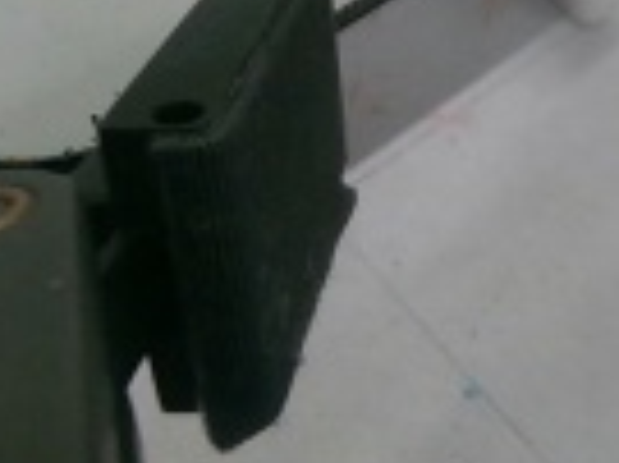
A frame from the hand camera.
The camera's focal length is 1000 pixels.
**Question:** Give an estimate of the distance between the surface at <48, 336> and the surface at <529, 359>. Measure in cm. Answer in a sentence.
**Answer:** They're about 10.7 cm apart.

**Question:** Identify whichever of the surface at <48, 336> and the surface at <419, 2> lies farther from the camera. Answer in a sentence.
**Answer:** The surface at <419, 2> lies farther out.

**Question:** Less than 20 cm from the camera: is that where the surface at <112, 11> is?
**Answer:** yes

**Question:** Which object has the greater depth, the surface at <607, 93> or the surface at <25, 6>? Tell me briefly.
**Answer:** The surface at <607, 93>, by depth.

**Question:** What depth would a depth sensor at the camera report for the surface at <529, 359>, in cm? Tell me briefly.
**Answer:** 16.4 cm.

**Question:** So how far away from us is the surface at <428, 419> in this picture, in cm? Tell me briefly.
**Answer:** 16.2 cm, roughly.

